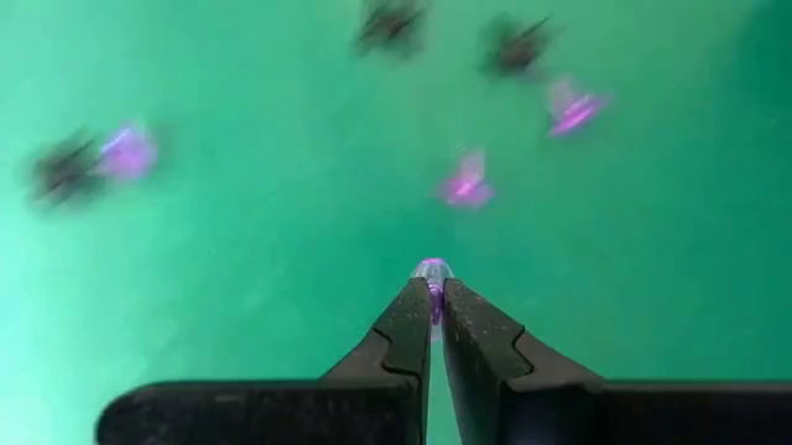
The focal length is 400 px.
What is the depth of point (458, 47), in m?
0.173
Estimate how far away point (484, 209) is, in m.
0.175
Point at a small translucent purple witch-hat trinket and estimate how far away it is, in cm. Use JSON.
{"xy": [576, 106], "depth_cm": 17.3}
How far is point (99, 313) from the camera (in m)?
0.176
